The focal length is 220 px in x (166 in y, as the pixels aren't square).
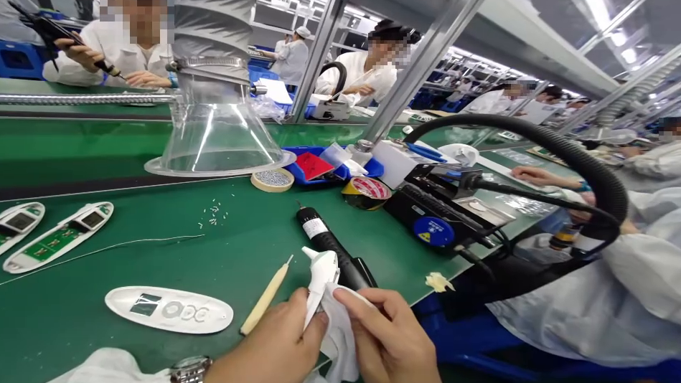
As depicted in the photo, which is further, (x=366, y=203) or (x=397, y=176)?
(x=397, y=176)

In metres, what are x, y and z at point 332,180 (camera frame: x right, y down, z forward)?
(-0.018, -0.030, 0.451)

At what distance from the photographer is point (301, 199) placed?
0.43 meters

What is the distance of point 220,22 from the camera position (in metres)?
0.16

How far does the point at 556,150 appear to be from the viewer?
0.44 m

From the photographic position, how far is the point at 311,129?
94.3 centimetres

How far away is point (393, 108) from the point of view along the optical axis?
1.756ft

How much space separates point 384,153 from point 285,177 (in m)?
0.26

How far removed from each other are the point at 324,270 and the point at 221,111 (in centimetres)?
25.1

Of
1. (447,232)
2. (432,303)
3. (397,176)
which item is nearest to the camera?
(447,232)

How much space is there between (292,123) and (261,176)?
484 mm

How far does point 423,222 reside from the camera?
442 mm

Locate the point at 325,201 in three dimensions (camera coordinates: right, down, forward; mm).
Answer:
(-32, 24, 451)

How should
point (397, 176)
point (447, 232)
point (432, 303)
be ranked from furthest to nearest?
point (432, 303), point (397, 176), point (447, 232)

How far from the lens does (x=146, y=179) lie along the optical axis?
0.34 metres

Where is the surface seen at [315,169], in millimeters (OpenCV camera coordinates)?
(-51, -58, 442)

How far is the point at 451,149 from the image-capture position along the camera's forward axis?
2.221 feet

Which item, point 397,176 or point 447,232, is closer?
point 447,232

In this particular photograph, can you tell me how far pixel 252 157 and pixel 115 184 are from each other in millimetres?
331

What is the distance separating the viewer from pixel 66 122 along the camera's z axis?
20.10 inches

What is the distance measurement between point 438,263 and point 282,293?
0.27m

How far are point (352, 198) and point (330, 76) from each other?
115.2 cm
